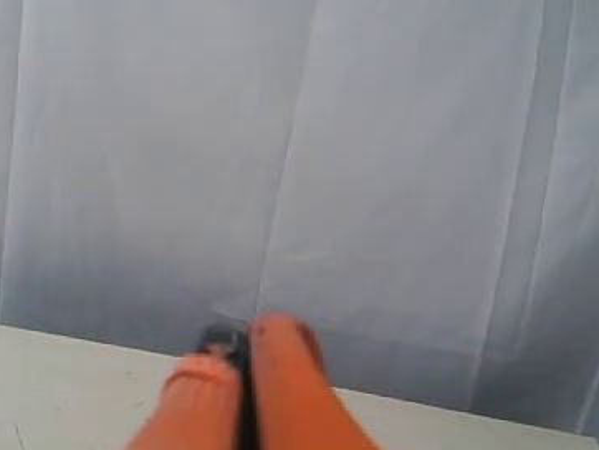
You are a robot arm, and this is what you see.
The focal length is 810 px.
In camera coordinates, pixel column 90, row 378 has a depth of 66.8 centimeters.
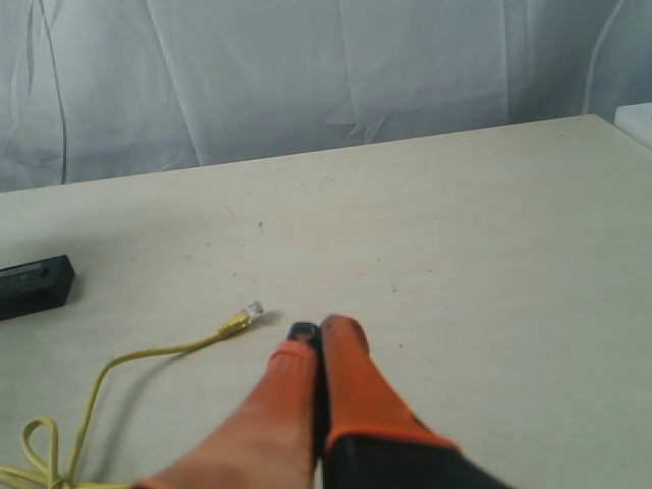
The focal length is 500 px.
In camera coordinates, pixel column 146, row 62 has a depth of 69.3 centimeters.
